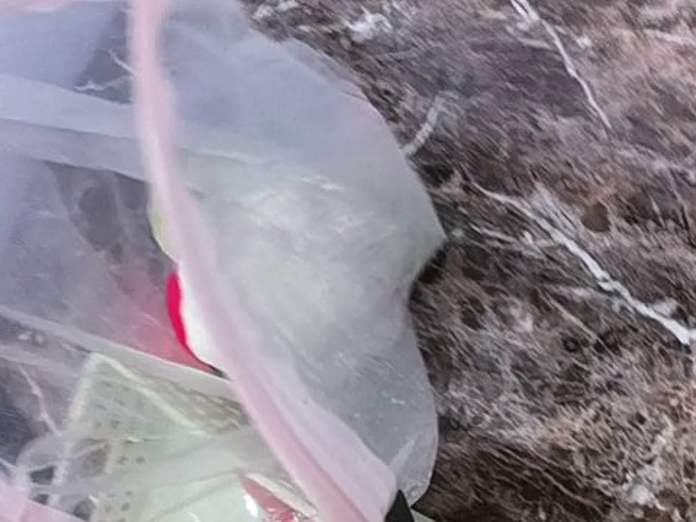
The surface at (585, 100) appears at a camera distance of 10.1 inches.
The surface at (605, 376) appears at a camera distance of 8.7 inches.
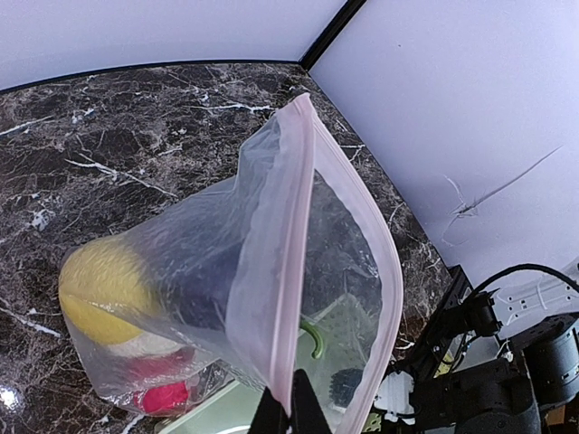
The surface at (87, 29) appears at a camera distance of 14.6 inches.
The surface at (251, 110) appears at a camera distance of 23.1 inches.
